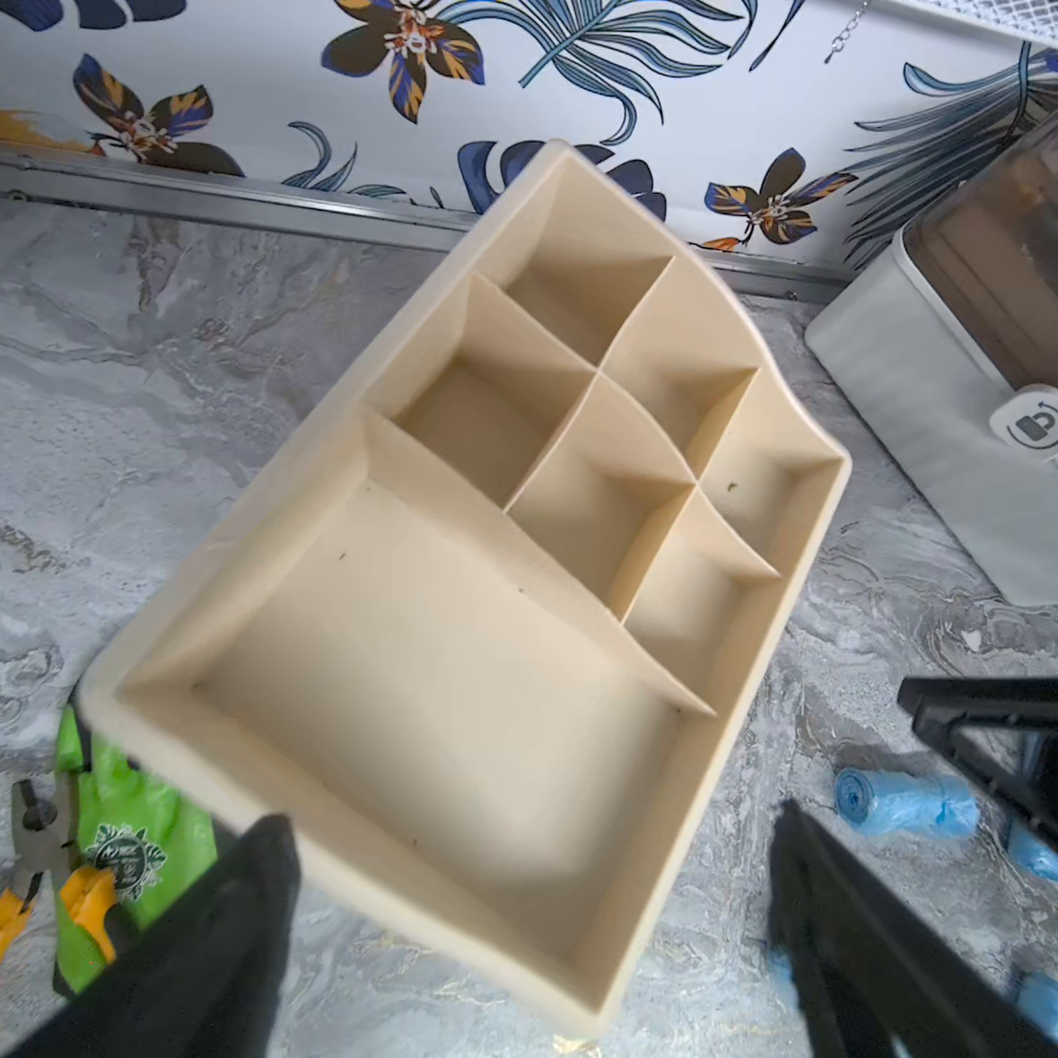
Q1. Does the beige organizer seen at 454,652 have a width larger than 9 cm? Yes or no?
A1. yes

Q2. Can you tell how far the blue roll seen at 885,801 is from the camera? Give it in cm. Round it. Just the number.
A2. 44

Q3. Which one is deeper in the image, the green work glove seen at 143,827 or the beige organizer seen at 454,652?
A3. green work glove

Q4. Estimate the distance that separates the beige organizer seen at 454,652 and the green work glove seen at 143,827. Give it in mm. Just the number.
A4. 279

